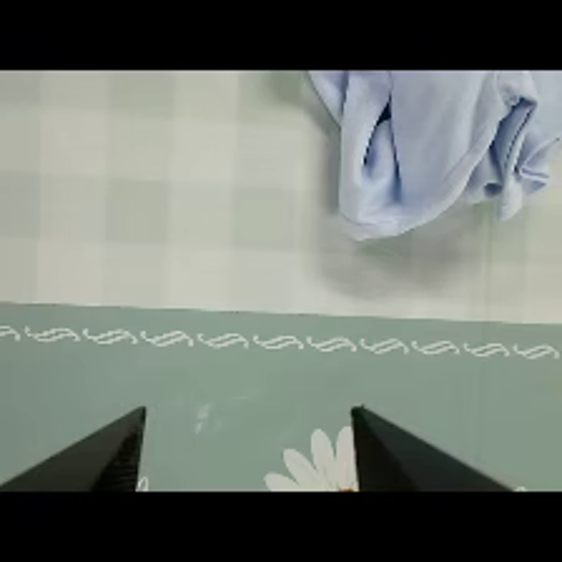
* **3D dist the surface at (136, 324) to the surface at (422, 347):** 0.191 m
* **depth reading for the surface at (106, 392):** 0.365 m
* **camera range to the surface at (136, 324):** 0.366 m
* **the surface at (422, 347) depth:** 0.389 m
